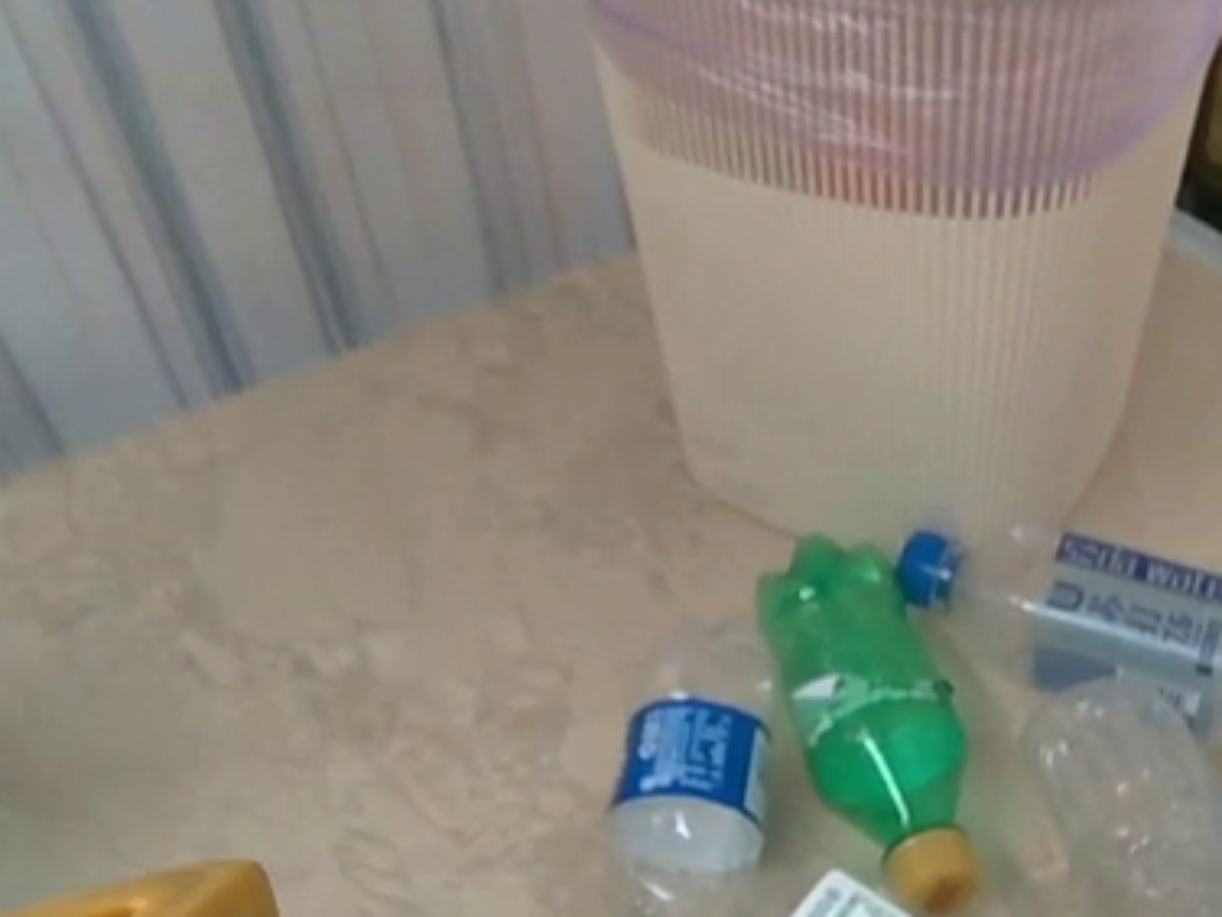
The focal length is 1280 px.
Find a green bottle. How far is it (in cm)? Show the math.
Location: (869, 697)
Opposite edges: (808, 749), (951, 697)
Apparent size = sqrt((951 - 808)^2 + (749 - 697)^2) = 152 px
Real size ≈ 5.7 cm
Distance from the camera = focal length * real size / apparent size = 1280 * 5.7 / 152 = 48.0 cm
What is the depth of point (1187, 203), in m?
0.928
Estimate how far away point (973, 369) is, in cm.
50.6
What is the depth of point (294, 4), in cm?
70.3
